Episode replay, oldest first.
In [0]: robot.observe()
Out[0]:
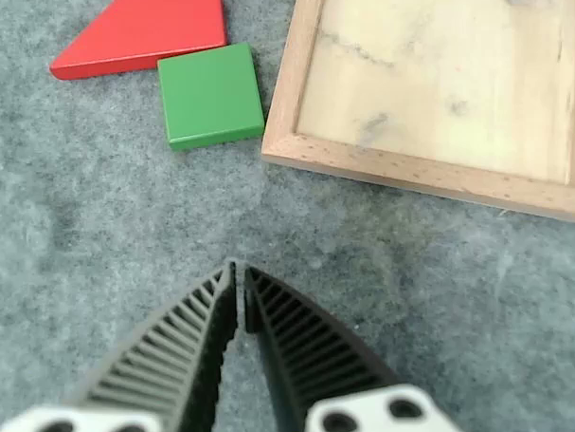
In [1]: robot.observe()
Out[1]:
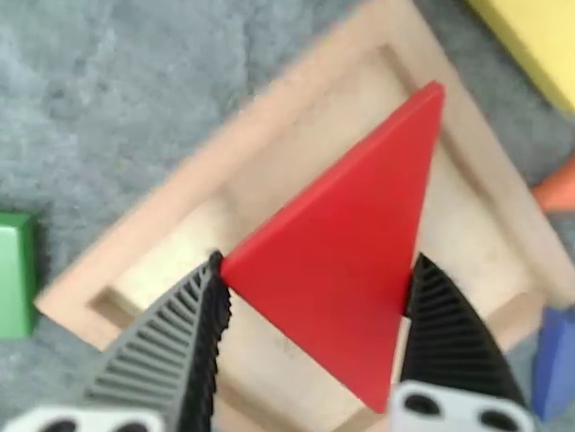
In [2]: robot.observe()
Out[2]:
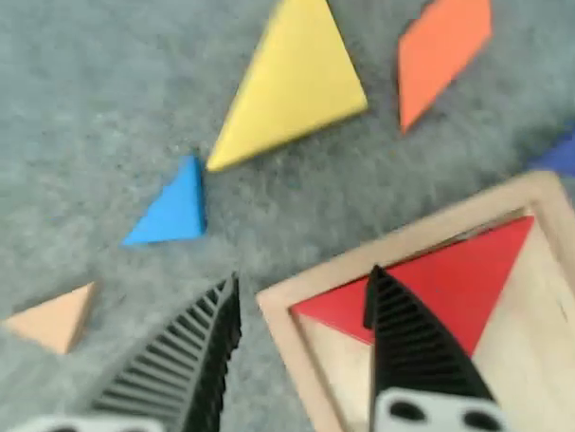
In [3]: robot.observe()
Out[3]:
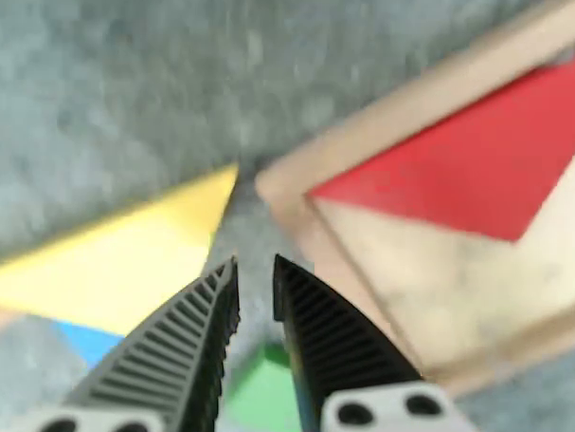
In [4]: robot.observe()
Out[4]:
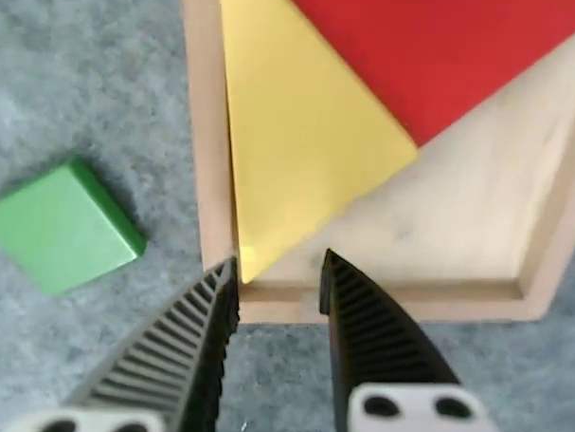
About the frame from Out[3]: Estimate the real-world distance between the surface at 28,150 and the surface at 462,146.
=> 11.9 cm
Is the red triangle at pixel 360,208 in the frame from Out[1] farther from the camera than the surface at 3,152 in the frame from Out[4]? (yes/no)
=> no
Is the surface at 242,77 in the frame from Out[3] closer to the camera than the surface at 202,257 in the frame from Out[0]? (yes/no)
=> yes
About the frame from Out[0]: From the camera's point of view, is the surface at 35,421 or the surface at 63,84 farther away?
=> the surface at 63,84
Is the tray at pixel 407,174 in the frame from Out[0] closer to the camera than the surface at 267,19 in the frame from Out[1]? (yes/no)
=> no
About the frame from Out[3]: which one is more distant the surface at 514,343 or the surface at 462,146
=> the surface at 514,343
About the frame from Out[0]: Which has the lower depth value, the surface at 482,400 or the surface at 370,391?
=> the surface at 370,391
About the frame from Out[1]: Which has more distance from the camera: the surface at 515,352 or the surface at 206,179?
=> the surface at 515,352
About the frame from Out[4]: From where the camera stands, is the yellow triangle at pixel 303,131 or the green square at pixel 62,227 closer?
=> the yellow triangle
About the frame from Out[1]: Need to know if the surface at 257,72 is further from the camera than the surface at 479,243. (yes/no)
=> no
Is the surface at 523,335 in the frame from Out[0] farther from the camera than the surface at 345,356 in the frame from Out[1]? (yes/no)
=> yes
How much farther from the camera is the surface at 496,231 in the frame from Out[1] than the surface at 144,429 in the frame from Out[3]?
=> 4.3 cm
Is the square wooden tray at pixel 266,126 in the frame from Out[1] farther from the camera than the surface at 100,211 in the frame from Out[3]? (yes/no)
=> no
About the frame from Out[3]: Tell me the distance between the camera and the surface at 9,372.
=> 18.1 cm
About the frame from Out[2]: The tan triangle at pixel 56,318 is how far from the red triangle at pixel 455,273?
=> 14.3 cm
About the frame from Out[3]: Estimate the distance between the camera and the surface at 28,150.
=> 12.4 cm
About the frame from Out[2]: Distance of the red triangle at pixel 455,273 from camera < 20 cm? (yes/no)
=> yes
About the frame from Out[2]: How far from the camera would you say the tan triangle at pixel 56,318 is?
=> 16.2 cm
